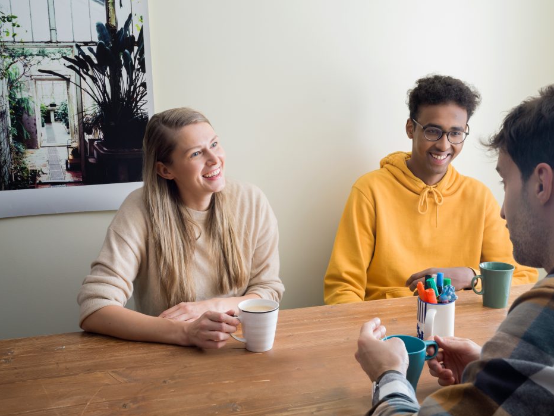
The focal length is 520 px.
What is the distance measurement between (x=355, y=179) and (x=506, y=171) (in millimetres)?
1499

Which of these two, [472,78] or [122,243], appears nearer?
[122,243]

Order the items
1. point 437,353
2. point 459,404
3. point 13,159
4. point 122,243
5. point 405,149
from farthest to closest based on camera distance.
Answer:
point 405,149, point 13,159, point 122,243, point 437,353, point 459,404

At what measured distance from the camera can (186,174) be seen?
5.40ft

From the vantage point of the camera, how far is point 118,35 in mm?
1946

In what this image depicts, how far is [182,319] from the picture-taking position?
54.8 inches

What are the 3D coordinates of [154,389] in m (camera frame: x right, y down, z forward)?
(-0.25, 0.36, 1.04)

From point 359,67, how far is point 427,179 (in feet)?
1.93

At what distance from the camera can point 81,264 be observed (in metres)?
2.10

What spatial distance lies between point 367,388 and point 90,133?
1469mm

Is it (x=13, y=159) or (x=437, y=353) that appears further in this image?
(x=13, y=159)

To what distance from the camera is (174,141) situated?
166 cm

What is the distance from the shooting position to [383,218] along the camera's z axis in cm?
205

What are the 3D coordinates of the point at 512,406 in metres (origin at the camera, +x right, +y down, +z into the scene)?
(0.29, 0.25, 0.64)

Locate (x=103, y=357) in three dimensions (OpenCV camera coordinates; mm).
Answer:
(-400, 344, 1193)

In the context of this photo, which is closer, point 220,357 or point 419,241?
point 220,357

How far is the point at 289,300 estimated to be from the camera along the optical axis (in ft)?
7.78

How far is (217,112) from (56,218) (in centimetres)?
76

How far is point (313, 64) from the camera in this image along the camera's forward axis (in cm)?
221

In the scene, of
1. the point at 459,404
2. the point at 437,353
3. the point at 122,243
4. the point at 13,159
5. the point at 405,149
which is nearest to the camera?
the point at 459,404

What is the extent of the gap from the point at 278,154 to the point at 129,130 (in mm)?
626

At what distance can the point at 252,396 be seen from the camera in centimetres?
101

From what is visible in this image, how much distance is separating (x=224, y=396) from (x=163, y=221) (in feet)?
2.35
